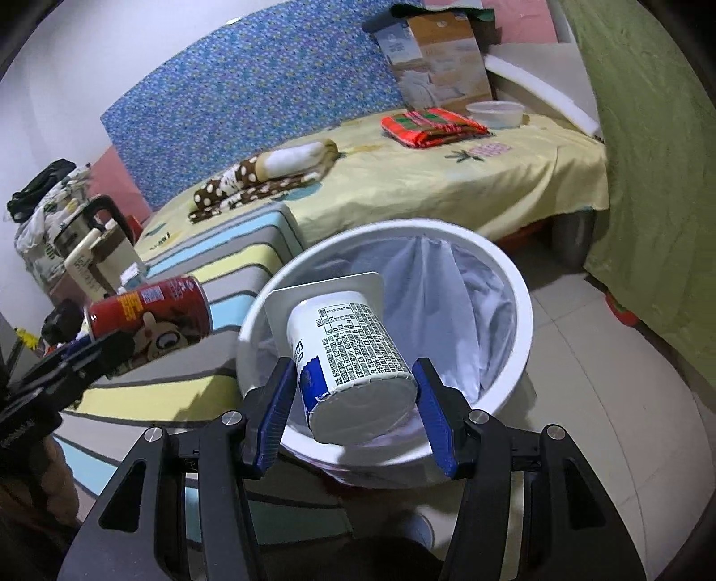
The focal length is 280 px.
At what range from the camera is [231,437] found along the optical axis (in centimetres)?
6.7

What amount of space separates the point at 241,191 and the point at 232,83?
2.761 feet

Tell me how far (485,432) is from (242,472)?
0.231ft

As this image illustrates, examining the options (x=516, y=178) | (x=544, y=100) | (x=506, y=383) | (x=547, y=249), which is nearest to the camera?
(x=506, y=383)

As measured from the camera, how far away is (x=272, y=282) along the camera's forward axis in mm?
276

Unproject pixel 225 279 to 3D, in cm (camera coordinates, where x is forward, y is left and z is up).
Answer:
(32.9, 15.8, 2.1)

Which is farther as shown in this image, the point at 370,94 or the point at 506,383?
the point at 370,94

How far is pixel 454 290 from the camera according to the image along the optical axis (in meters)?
0.271

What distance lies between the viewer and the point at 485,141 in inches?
24.80

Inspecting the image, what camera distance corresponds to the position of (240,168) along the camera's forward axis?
2.422 feet

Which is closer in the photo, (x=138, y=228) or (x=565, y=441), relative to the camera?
(x=565, y=441)

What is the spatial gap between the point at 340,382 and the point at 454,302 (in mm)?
219

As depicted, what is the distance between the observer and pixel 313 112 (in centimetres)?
119.5

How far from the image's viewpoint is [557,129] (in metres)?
0.571

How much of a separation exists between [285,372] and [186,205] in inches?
52.76

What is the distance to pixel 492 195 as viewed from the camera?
0.524 m

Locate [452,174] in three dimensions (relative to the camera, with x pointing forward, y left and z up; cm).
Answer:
(52.5, -22.1, 26.3)

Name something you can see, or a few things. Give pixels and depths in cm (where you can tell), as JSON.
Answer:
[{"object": "white bin", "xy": [515, 286], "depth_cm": 18.0}, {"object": "kettle", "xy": [73, 232]}, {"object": "yogurt cup", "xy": [349, 353], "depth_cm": 10.2}]
